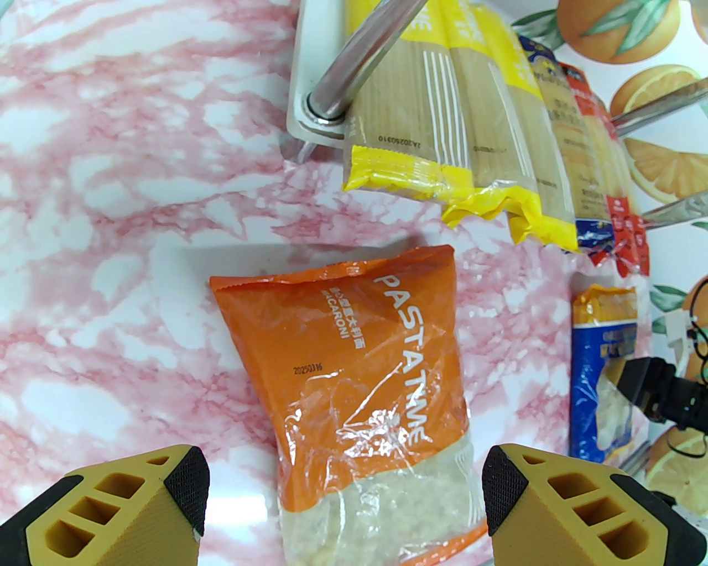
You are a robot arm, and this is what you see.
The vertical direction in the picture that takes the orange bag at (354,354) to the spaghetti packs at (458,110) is up.
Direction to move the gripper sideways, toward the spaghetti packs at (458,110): right.
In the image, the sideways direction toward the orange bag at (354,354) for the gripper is right.
